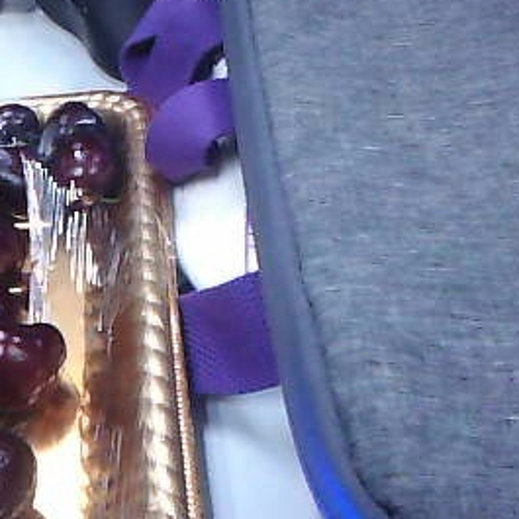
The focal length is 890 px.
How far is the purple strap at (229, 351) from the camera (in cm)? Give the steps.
Actual size ≈ 3.3 cm
Edges: (217, 287), (238, 395)
Apparent size = √((238 - 217)² + (395 - 287)²) = 110 px
Distance = focal length × actual size / apparent size = 890 × 3.3 / 110 = 26.7 cm
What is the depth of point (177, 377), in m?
0.263
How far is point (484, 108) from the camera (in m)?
0.263
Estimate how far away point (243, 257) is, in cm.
30.0
